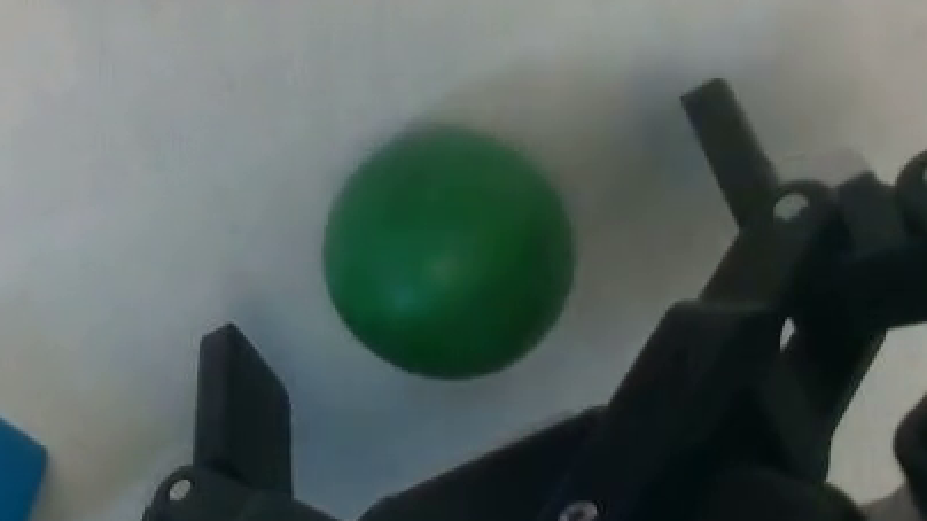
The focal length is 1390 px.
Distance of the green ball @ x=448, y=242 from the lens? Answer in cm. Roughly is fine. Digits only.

22

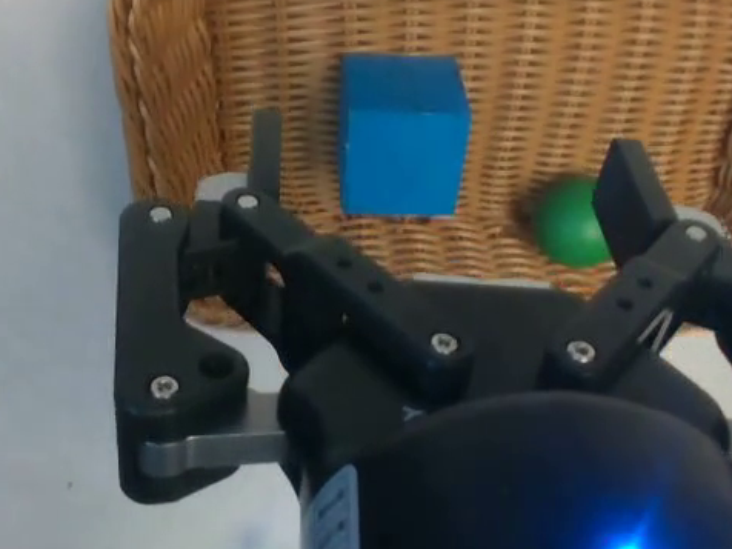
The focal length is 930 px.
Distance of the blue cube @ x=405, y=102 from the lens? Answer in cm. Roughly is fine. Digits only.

37

